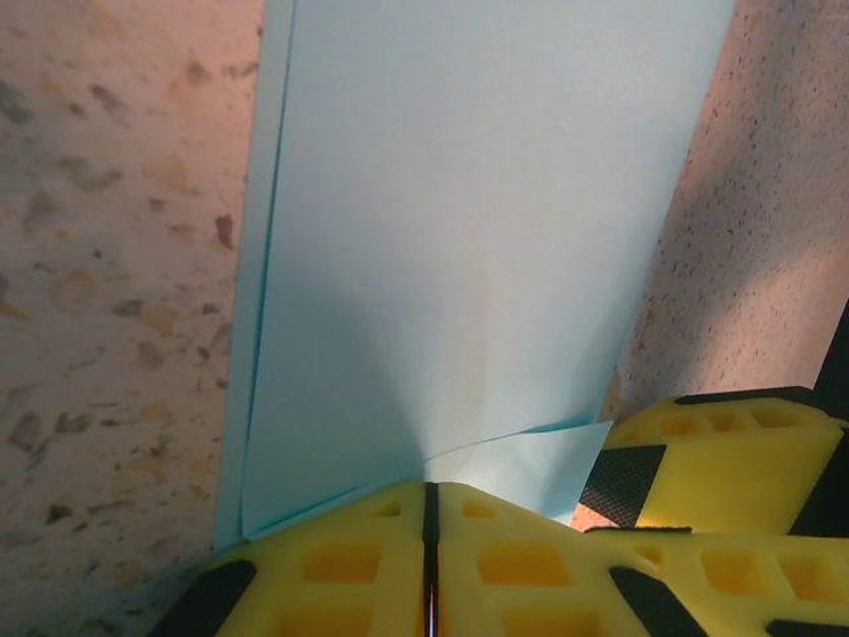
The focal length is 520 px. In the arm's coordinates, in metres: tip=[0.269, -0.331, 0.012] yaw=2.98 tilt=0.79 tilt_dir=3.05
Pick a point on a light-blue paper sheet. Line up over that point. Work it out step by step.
Light-blue paper sheet: pixel (467, 162)
Where the gripper would land: (422, 501)
Error right in the image ≈ 0.009 m
Error up in the image ≈ 0.059 m
Image right, in the arm's axes = (cos(yaw), sin(yaw)) = (cos(2.98), sin(2.98)) = (-0.987, 0.161)
Image up, in the arm's axes = (-sin(yaw), cos(yaw)) = (-0.161, -0.987)
Move = error right × image right + error up × image up = 0.009 × (-0.987, 0.161) + 0.059 × (-0.161, -0.987) = (-0.018, -0.057) m
Goal = tip + move = (0.269, -0.331) + (-0.018, -0.057) = (0.251, -0.388) m
Length of the move = √((-0.018)² + (-0.057)²) = 0.060 m
Already lined up (within 0.02 m)? 0.060 ≥ 0.02, so no
